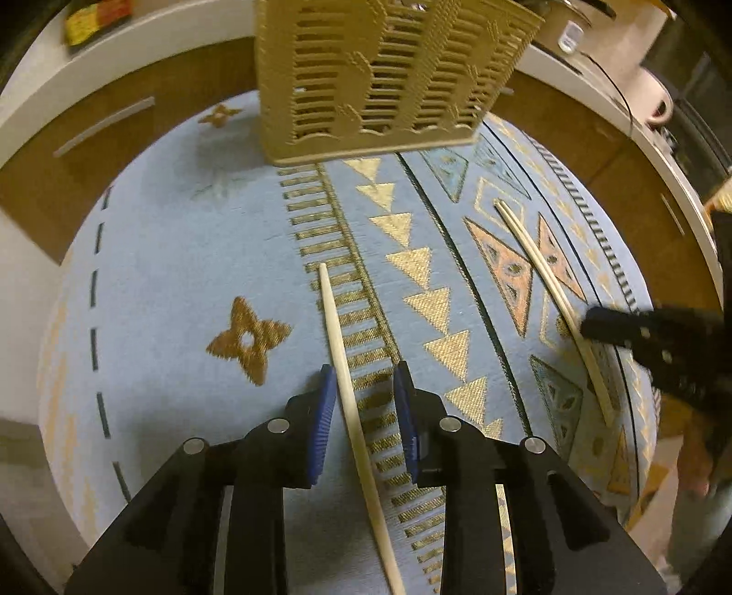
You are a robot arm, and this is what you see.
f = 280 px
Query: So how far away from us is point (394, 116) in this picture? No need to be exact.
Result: Approx. 6 in
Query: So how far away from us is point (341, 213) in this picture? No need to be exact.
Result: Approx. 6 in
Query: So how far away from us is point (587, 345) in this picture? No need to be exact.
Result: Approx. 7 in
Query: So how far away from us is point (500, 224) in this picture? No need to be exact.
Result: Approx. 7 in
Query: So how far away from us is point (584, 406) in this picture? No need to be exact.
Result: Approx. 6 in
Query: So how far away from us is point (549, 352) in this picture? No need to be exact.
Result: Approx. 6 in
